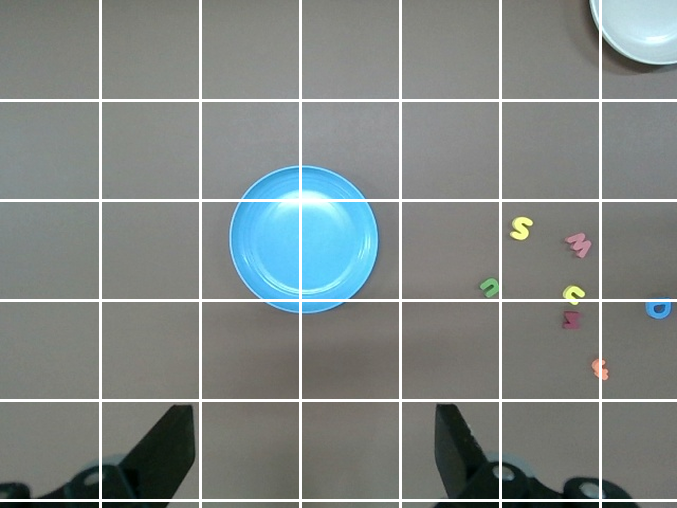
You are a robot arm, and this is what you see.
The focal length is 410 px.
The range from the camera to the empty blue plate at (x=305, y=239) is 22 in.
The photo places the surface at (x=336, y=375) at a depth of 23 in.
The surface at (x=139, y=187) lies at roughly 22 in from the camera.
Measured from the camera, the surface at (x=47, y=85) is 21 in away.
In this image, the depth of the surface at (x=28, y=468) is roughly 24 in.
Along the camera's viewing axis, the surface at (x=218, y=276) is 23 in out.
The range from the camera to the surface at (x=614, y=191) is 22 in.
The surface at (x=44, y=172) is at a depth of 22 in.
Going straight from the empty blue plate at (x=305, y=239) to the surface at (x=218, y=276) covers 5 in.
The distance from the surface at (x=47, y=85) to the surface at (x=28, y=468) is 22 in.
